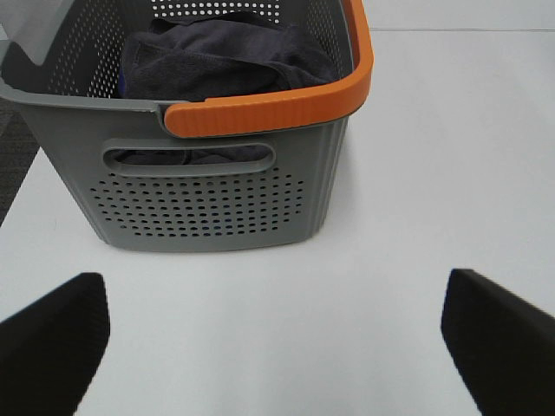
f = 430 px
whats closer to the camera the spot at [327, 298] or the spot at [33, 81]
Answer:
The spot at [33, 81].
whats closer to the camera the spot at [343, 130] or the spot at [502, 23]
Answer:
The spot at [343, 130].
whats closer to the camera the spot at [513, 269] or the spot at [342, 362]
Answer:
The spot at [342, 362].
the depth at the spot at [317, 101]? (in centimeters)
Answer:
~26.9 centimetres.
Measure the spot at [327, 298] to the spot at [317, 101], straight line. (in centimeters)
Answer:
~19.0 centimetres.
